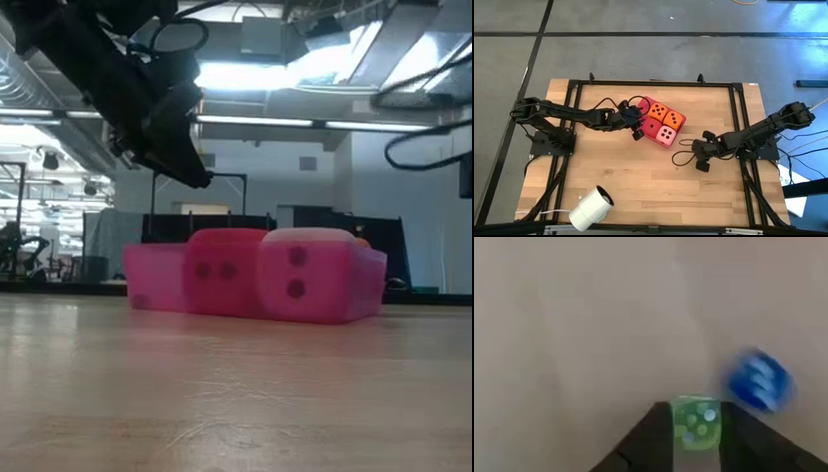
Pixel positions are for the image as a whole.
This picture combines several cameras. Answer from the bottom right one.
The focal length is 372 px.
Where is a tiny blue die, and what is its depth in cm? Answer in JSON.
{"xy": [760, 378], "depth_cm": 10.8}
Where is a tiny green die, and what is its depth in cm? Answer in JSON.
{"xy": [697, 424], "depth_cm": 10.4}
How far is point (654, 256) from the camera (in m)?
0.115
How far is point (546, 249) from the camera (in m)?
0.113
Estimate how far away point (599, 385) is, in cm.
11.3
